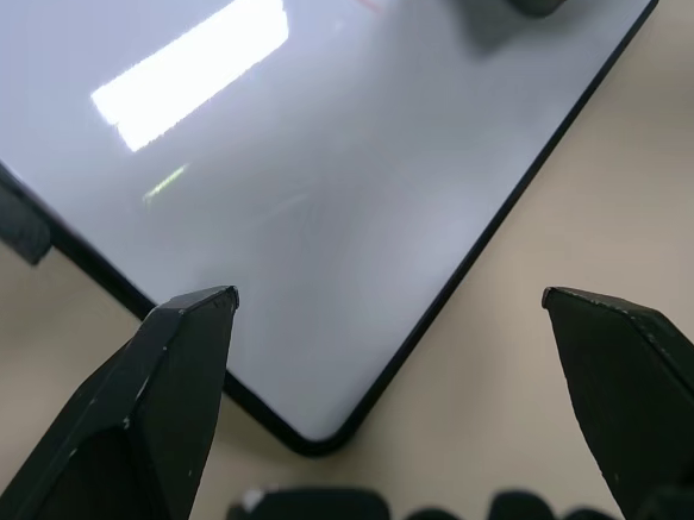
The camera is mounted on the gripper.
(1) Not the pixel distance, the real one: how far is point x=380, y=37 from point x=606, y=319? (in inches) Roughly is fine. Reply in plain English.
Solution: 5 in or so.
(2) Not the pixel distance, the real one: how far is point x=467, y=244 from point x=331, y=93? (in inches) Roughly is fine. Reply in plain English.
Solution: 3 in or so.
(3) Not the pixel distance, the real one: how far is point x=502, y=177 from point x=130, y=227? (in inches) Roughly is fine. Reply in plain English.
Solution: 5 in or so.
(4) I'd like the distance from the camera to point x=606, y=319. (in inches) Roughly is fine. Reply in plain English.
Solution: Roughly 3 in from the viewpoint.
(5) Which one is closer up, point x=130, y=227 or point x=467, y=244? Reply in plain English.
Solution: Going with point x=130, y=227.
